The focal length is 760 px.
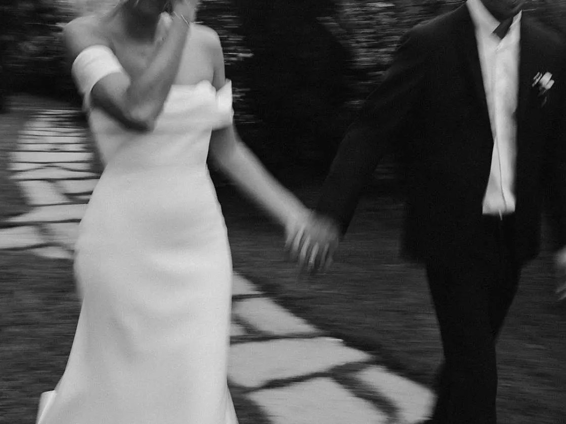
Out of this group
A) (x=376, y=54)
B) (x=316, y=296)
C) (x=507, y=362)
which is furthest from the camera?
(x=376, y=54)

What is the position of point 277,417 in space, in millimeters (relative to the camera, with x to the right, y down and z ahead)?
(-24, 877, 3267)

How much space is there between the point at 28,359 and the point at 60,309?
0.70 m

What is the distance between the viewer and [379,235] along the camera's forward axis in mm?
6583

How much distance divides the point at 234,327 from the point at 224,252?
210cm

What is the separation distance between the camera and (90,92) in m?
2.02

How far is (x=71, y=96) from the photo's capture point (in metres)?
17.5

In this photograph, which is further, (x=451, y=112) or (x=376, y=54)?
(x=376, y=54)

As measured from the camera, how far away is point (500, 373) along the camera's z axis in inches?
152

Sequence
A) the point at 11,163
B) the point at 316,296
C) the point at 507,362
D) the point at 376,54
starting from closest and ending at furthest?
the point at 507,362 < the point at 316,296 < the point at 376,54 < the point at 11,163

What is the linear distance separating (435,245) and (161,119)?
0.94m

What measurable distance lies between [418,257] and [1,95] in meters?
13.9

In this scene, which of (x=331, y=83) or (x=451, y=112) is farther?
(x=331, y=83)

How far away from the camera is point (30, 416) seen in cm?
321

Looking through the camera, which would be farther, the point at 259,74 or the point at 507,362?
the point at 259,74

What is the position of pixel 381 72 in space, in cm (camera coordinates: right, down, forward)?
(87, -123, 672)

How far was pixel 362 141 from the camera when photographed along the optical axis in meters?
2.47

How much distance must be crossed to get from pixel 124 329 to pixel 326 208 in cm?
78

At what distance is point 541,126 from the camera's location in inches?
95.2

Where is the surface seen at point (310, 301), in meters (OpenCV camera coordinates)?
(0.18, 0.57, 4.90)

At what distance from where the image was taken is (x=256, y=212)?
724 centimetres

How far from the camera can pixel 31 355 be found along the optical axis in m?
3.79

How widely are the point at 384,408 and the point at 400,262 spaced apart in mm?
2459
